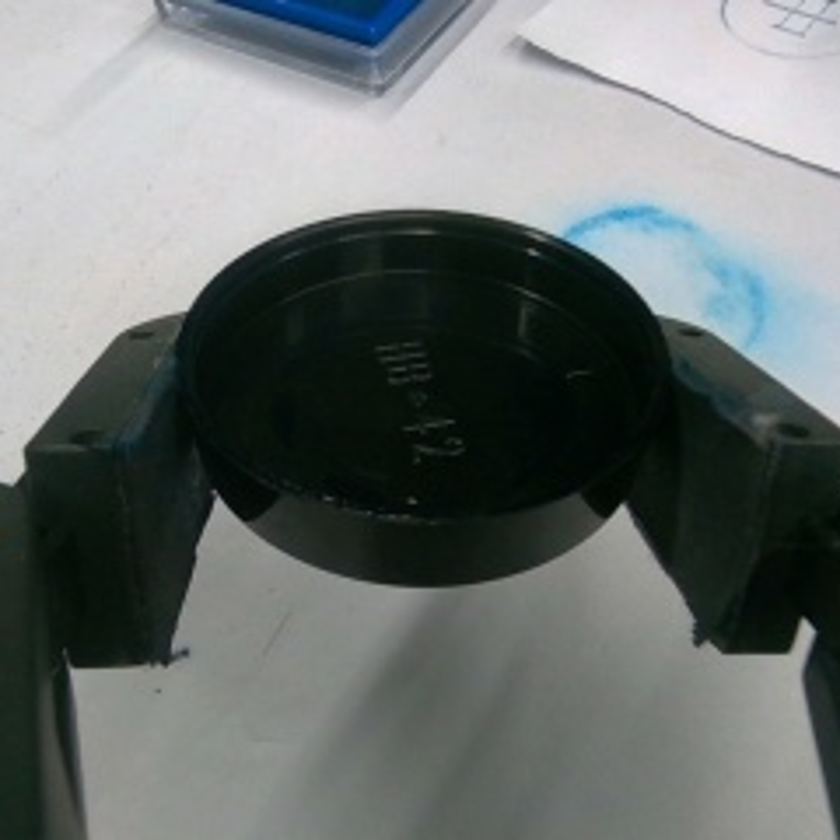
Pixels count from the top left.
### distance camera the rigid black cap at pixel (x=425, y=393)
It's 3.6in away.

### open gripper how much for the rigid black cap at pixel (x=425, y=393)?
I'd put it at 2.0in.

